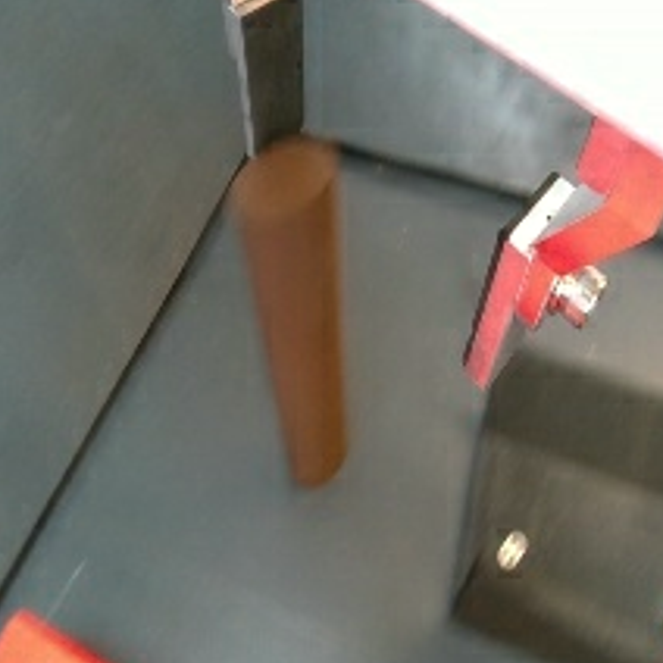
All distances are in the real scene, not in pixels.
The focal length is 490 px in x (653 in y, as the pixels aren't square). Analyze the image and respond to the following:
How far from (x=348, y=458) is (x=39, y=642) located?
152 millimetres

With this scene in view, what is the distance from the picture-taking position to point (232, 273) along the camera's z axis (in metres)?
0.336

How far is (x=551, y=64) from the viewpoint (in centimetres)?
7.3

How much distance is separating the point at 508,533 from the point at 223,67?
314 mm

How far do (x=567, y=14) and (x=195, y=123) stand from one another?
12.62 inches

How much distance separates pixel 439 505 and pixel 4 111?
28.4cm

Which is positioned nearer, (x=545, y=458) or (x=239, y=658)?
(x=239, y=658)

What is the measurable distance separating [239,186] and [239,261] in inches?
7.73

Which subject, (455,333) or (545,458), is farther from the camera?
(455,333)

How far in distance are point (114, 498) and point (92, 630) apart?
5.0 centimetres

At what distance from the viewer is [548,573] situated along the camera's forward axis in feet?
0.759

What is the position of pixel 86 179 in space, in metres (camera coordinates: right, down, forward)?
(-0.146, -0.068, 0.292)

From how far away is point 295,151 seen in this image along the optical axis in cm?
15.3

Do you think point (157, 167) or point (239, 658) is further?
point (157, 167)

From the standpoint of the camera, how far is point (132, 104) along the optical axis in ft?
1.046

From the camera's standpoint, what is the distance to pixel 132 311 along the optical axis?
30.2 centimetres

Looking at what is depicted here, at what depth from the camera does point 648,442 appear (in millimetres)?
242

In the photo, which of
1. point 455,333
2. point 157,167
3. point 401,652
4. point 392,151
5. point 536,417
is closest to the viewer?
point 401,652

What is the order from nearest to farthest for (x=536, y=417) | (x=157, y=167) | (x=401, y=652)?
(x=401, y=652) < (x=536, y=417) < (x=157, y=167)

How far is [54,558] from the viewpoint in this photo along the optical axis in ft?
0.829

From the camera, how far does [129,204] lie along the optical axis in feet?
1.015

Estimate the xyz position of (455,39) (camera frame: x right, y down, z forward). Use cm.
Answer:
(8.8, -15.7, 34.7)

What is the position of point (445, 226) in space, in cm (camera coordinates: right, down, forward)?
(8.1, -5.6, 34.7)
